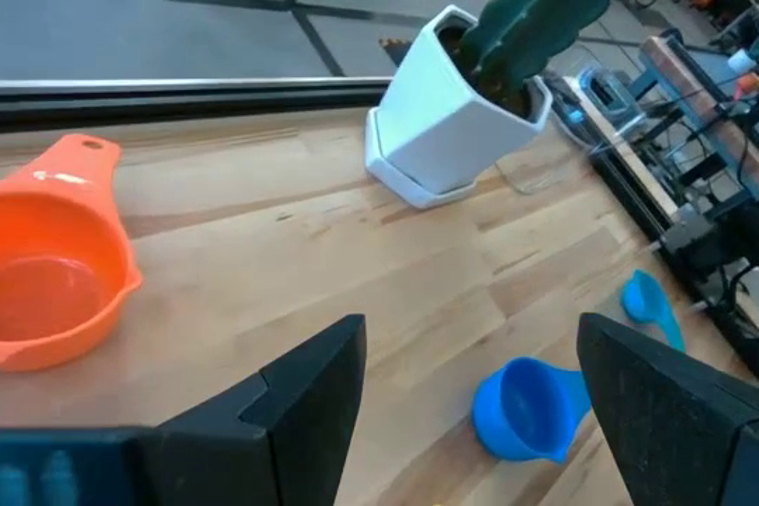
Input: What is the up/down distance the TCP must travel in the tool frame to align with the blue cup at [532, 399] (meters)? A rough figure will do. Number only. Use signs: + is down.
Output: 0.19
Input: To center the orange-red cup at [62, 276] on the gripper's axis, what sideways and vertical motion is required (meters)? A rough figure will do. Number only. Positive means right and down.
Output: -0.23, 0.05
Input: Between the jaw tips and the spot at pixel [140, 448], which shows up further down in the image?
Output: the spot at pixel [140, 448]
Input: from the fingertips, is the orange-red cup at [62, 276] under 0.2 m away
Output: no
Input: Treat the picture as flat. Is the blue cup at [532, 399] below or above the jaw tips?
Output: below
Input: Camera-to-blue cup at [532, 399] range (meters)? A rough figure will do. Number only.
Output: 0.39
